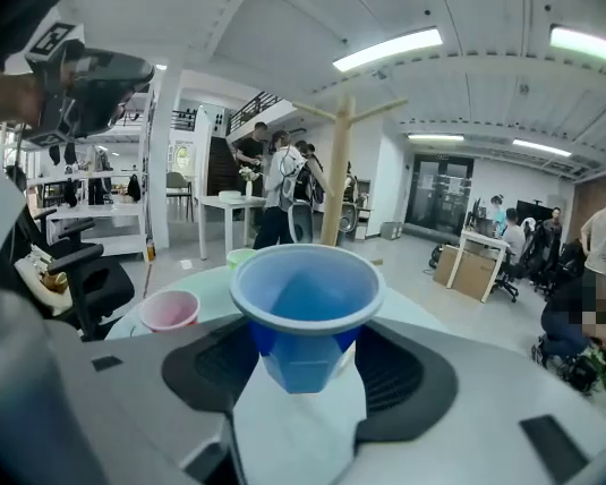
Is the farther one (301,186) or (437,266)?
(437,266)

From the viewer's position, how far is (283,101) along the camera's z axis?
134.05 inches

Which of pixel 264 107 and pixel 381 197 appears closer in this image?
pixel 381 197

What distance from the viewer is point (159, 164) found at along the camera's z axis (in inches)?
68.82

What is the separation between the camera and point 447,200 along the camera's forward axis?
4156 mm

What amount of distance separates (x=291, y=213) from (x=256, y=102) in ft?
19.037

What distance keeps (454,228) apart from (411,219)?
1.425 m

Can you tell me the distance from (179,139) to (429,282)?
30.211 feet

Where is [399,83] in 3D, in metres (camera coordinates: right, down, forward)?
(1.538, -2.529, 1.854)

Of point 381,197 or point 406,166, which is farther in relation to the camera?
point 406,166

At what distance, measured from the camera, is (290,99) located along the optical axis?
2.644 metres

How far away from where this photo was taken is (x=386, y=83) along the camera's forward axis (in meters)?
1.947

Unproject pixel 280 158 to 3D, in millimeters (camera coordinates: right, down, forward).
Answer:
(-212, -774, 1458)

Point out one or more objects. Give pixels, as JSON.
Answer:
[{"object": "blue cup", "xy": [305, 305]}]

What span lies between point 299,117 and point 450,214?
525.5 cm

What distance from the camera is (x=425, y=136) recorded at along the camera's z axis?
2.765 meters

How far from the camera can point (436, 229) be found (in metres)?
4.554

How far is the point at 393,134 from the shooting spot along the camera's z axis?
3401 millimetres
